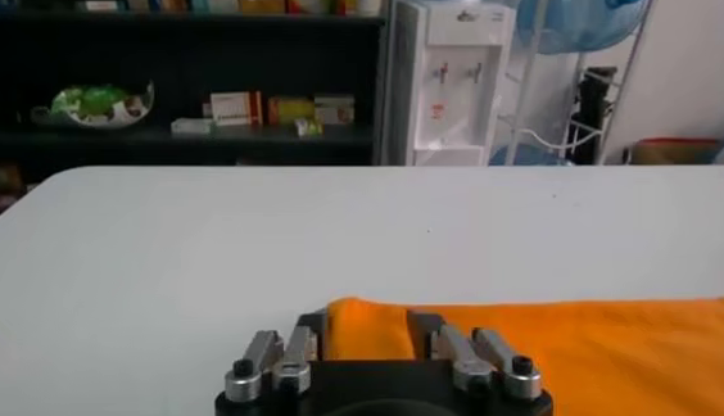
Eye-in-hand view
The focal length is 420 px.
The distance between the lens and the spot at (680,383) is 211mm.
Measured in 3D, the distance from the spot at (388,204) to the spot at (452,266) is 91mm.
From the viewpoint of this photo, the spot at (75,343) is 216mm away.
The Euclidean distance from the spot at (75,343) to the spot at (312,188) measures 218mm.
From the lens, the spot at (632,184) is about 409mm away.
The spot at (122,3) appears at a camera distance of 1425mm.
